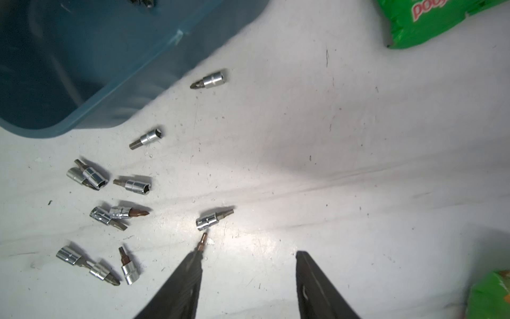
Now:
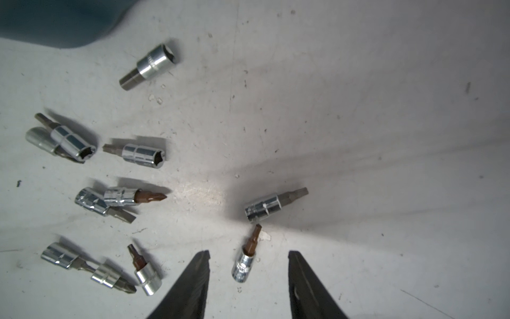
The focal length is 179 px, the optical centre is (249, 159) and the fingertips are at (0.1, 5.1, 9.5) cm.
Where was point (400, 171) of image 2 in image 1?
[285, 200]
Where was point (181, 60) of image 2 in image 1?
[165, 135]
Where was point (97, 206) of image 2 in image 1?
[103, 218]
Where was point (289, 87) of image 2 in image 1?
[222, 152]
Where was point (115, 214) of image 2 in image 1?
[114, 224]
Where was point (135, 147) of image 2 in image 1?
[133, 182]
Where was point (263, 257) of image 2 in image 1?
[209, 256]
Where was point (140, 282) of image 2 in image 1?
[124, 275]
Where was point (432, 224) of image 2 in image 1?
[307, 233]
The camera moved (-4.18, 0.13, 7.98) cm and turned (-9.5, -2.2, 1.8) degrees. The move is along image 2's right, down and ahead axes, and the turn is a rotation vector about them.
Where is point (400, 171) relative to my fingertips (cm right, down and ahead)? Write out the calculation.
In image 1: (285, 200)
Lens distortion: small
Corrected for the turn = (285, 200) rotated by (9.5, 2.2, -1.8) degrees = (292, 169)
Parallax in x = 292 − 400 = -108 px
Pixels from centre = 292 − 249 = 43 px
Depth = (focal length × move right − pixels from centre × move ahead) ÷ parallax = (179 × (-4.18) − 43 × 7.98) ÷ (-108) = (-748.22 − 343.14) ÷ (-108) = -1091.36 ÷ (-108) = 10.1 cm
Right of the camera = (x − centre x) × depth ÷ focal length = (400 − 249) × 10.1 ÷ 179 = 8.5 cm
Down from the camera = (y − centre y) × depth ÷ focal length = (171 − 159) × 10.1 ÷ 179 = 0.7 cm
Offset = (right, down, depth) − fingertips = (8.5, 0.7, 10.1) − (0.1, 5.1, 9.5) = (8.4, -4.4, 0.6) cm
Between the fingers? no
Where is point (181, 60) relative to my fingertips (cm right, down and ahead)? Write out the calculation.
In image 1: (165, 135)
Lens distortion: small
Corrected for the turn = (165, 135) rotated by (9.5, 2.2, -1.8) degrees = (169, 107)
Parallax in y = 107 − 60 = 47 px
Pixels from centre = 107 − 159 = -52 px
Depth = (focal length × move down − pixels from centre × move ahead) ÷ parallax = (179 × 0.13 − (-52) × 7.98) ÷ 47 = (23.27 − (-414.96)) ÷ 47 = 438.23 ÷ 47 = 9.3 cm
Right of the camera ≈ -3.5 cm
Down from the camera ≈ -4.8 cm
Offset = (right, down, depth) − fingertips = (-3.5, -4.8, 9.3) − (0.1, 5.1, 9.5) = (-3.6, -9.9, -0.2) cm
Between the fingers? no
